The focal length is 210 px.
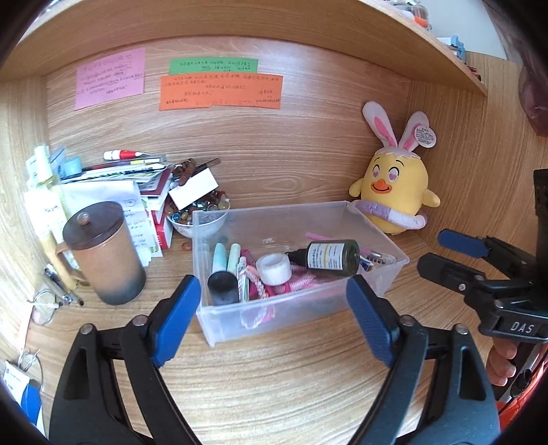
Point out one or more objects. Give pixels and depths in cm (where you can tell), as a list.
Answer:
- yellow chick plush (397, 192): 34.0 cm
- white tape roll (273, 269): 22.7 cm
- dark green bottle (331, 257): 21.1 cm
- brown lidded mug (103, 253): 17.0 cm
- clear plastic bin (240, 318)

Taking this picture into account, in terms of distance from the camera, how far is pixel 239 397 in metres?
0.150

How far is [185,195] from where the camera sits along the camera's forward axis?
297 mm

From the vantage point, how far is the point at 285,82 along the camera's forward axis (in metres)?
0.312

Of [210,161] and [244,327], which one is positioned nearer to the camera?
[244,327]

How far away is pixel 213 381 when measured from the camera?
162 millimetres

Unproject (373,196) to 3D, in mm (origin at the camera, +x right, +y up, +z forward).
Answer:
(196, 49, 378)

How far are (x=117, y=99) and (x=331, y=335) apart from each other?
0.478 metres

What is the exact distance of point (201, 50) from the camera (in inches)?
9.44

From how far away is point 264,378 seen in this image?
171mm

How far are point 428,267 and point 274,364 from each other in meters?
0.176

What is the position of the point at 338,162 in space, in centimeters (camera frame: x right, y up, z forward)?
(14.1, 12.9, 43.2)

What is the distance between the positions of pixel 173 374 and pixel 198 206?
0.817 ft

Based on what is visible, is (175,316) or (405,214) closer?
(175,316)

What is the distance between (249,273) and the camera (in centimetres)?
24.9

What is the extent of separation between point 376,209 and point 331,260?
199 mm

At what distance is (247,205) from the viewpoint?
16.64 inches

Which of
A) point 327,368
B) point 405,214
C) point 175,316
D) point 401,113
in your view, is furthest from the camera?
point 401,113
